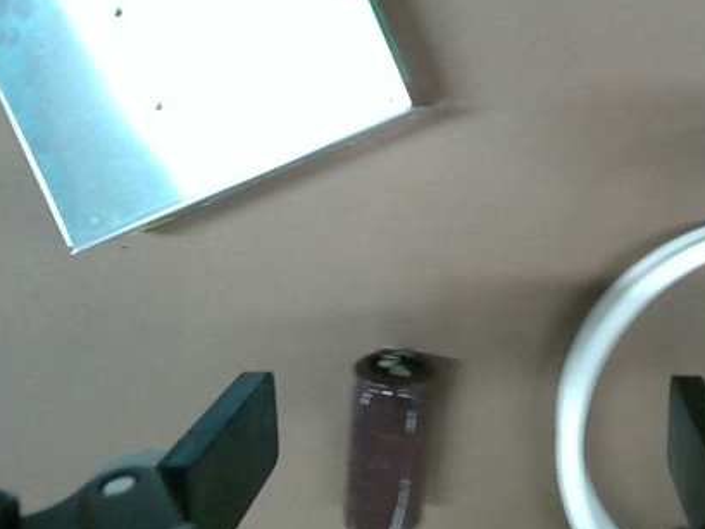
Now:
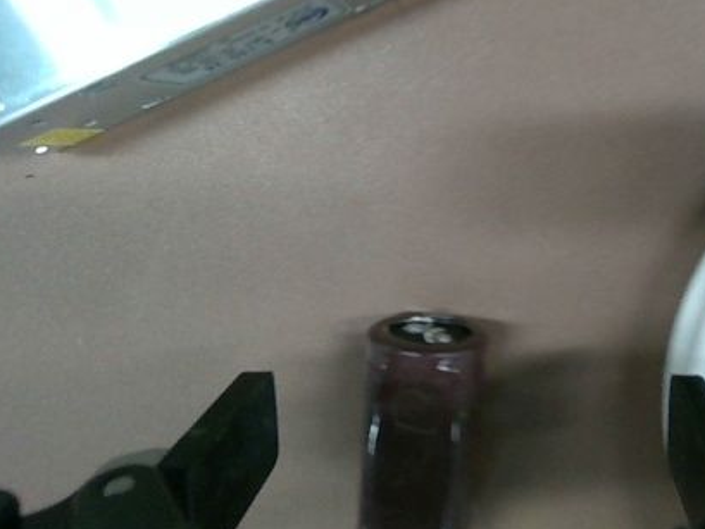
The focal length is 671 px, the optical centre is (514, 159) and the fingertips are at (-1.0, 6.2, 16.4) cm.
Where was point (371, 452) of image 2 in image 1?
[353, 449]
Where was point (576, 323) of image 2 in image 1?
[497, 360]
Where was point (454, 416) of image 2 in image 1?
[410, 427]
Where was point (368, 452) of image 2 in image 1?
[351, 449]
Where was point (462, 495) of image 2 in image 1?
[415, 478]
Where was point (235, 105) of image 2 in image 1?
[268, 203]
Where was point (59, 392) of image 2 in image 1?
[144, 394]
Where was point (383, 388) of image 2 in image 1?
[361, 407]
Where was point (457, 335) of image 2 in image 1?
[414, 370]
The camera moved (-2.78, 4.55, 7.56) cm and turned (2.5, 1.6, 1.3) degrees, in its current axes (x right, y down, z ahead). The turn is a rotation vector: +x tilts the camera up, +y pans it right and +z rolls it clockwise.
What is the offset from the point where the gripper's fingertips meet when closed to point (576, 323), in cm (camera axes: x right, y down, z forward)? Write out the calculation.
Same point in image 1: (497, 360)
Lens distortion: small
Corrected for the turn = (497, 360) rotated by (-2.5, -1.6, -1.3) degrees = (483, 393)
Parallax in x = 483 - 576 = -93 px
Pixels from centre = 483 - 514 = -31 px
Depth = (focal length · move right - pixels from centre · move ahead) / parallax = (671 · (-2.78) - (-31) · 7.56) / (-93) = (-1865.38 - (-234.36)) / (-93) = -1631.02 / (-93) = 17.5 cm
Right of the camera = (x - centre x) · depth / focal length = (576 - 514) · 17.5 / 671 = 1.6 cm
Down from the camera = (y - centre y) · depth / focal length = (323 - 159) · 17.5 / 671 = 4.3 cm
From the fingertips = (right, down, depth) - fingertips = (1.6, 4.3, 17.5) - (-1.0, 6.2, 16.4) = (2.6, -1.9, 1.1) cm
Between the fingers? maybe
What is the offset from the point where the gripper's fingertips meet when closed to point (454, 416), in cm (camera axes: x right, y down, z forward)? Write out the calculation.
Same point in image 1: (410, 427)
Lens distortion: small
Corrected for the turn = (410, 427) rotated by (-2.5, -1.6, -1.3) degrees = (395, 466)
Parallax in x = 395 - 454 = -59 px
Pixels from centre = 395 - 514 = -119 px
Depth = (focal length · move right - pixels from centre · move ahead) / parallax = (671 · (-2.78) - (-119) · 7.56) / (-59) = (-1865.38 - (-899.64)) / (-59) = -965.74 / (-59) = 16.4 cm
Right of the camera = (x - centre x) · depth / focal length = (454 - 514) · 16.4 / 671 = -1.5 cm
Down from the camera = (y - centre y) · depth / focal length = (416 - 159) · 16.4 / 671 = 6.3 cm
From the fingertips = (right, down, depth) - fingertips = (-1.5, 6.3, 16.4) - (-1.0, 6.2, 16.4) = (-0.5, 0.1, 0.0) cm
Between the fingers? yes
